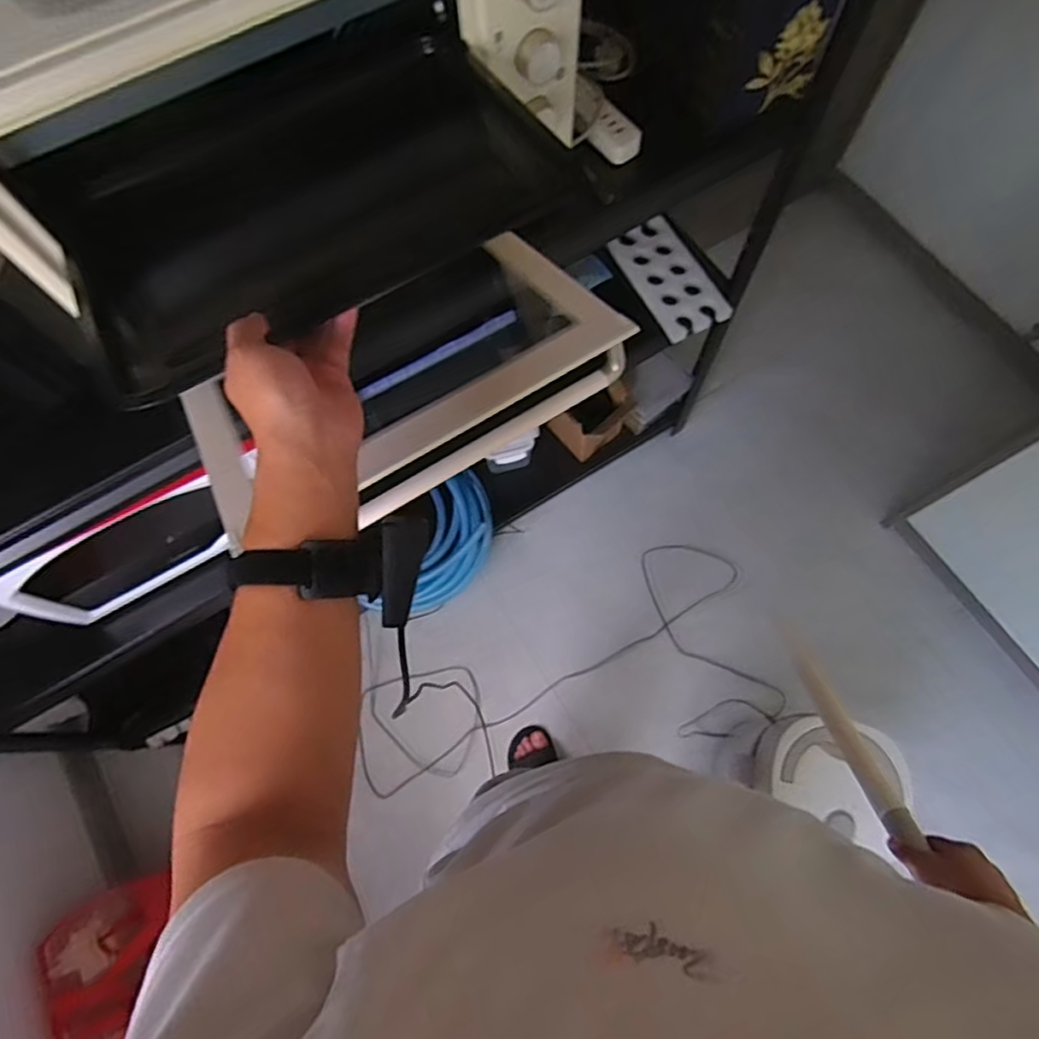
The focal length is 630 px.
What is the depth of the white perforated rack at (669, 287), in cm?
117.0
